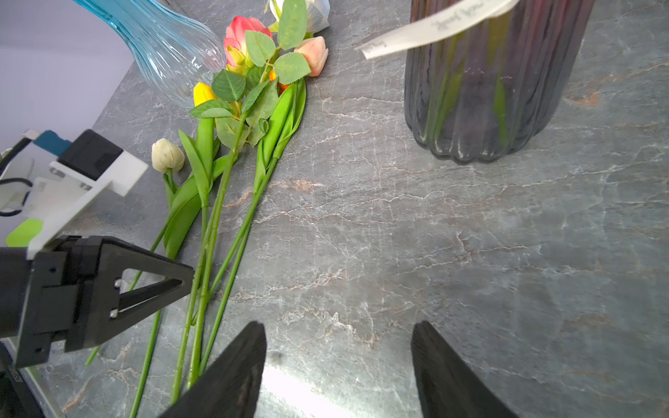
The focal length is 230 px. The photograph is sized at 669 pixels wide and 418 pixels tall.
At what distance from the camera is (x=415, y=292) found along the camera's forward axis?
175 mm

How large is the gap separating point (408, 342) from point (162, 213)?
33.2 cm

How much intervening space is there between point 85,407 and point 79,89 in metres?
0.587

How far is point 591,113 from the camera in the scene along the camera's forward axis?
0.173 metres

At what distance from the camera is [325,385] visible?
6.87 inches

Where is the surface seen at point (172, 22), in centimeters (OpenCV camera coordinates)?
(-20.4, -21.0, 29.2)

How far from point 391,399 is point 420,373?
0.095 metres

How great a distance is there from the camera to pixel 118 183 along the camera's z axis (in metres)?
0.183

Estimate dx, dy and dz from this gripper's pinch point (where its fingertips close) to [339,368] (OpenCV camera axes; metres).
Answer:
(0.002, 0.065, 0.080)

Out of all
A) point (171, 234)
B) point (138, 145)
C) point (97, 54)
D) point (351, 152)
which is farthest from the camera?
point (97, 54)

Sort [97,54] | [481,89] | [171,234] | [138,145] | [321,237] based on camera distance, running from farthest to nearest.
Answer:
[97,54] → [138,145] → [171,234] → [321,237] → [481,89]

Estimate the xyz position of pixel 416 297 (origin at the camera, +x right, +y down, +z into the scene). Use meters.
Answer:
(0.059, 0.065, 0.173)

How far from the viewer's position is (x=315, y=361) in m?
0.183

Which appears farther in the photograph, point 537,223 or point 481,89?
point 537,223

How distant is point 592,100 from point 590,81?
0.016 metres

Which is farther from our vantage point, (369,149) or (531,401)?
(369,149)

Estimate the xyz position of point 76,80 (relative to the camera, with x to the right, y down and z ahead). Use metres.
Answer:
(-0.566, -0.248, 0.507)

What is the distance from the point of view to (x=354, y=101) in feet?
0.854

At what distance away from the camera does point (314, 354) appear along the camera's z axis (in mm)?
185

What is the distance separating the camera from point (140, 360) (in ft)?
0.800

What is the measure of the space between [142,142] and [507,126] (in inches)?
20.03

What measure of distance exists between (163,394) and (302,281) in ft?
0.551

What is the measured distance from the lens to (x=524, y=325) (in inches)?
5.78

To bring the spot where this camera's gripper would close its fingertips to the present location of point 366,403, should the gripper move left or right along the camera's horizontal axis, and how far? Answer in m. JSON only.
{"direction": "right", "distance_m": 0.020}

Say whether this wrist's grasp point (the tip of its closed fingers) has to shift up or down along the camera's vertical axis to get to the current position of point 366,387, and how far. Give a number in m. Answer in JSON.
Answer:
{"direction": "down", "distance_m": 0.071}

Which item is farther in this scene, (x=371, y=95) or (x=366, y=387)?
(x=371, y=95)

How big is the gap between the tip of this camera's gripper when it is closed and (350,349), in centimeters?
9.8
